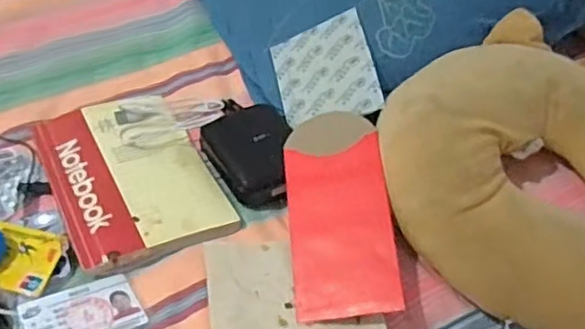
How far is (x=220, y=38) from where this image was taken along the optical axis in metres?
0.740

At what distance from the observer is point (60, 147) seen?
23.54 inches

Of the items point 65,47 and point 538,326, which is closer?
point 538,326

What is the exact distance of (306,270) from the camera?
53.3 cm

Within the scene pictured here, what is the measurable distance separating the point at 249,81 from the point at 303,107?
9.4 centimetres

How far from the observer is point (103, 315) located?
48.8cm

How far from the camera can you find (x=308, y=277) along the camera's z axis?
530 mm

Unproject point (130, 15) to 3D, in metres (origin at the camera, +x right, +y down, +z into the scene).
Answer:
(-0.199, -0.182, 0.769)

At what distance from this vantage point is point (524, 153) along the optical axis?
579 mm

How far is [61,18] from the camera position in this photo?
754 mm

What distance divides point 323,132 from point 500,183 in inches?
6.29

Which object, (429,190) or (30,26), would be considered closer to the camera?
(429,190)

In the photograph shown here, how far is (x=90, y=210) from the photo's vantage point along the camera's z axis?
0.545 metres

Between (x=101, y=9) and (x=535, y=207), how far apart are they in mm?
546

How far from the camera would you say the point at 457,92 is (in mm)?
586

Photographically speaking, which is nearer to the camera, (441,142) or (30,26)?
(441,142)

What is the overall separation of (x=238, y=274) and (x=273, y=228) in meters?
0.064

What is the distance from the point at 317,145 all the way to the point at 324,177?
0.034 m

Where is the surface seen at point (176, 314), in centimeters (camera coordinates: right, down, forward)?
(-9.1, 11.8, 50.0)

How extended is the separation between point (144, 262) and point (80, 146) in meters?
0.149

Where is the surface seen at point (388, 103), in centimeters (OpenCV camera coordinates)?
(8.8, -5.6, 59.1)

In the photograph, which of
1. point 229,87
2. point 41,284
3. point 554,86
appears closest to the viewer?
point 41,284

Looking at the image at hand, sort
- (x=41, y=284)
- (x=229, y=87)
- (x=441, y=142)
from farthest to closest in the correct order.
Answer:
(x=229, y=87)
(x=441, y=142)
(x=41, y=284)
